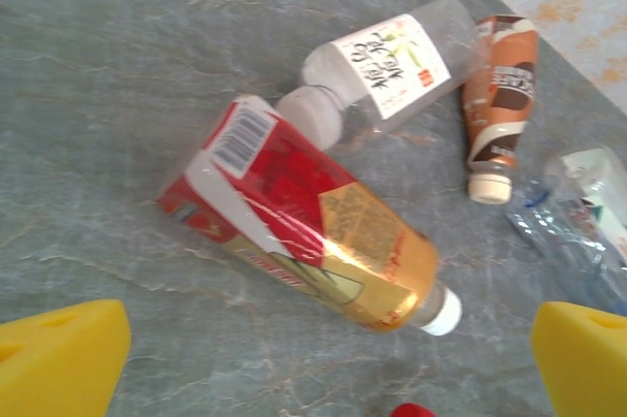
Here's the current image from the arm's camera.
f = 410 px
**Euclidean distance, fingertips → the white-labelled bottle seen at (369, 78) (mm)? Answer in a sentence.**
The white-labelled bottle seen at (369, 78) is located 183 millimeters from the end effector's fingertips.

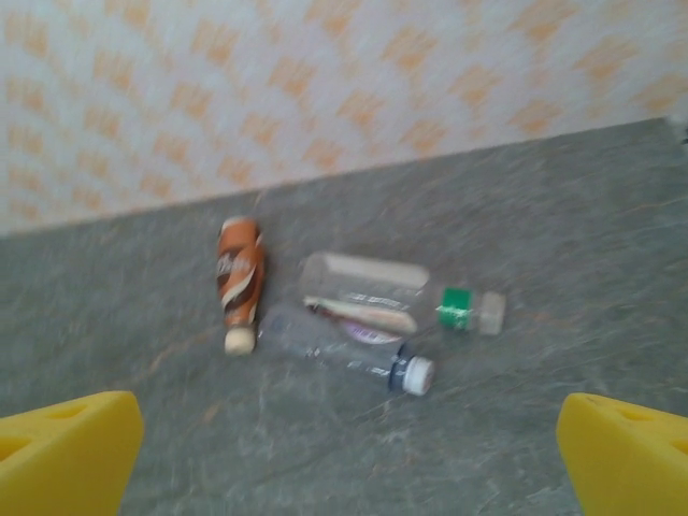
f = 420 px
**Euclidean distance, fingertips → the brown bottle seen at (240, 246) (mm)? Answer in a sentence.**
The brown bottle seen at (240, 246) is located 438 millimeters from the end effector's fingertips.

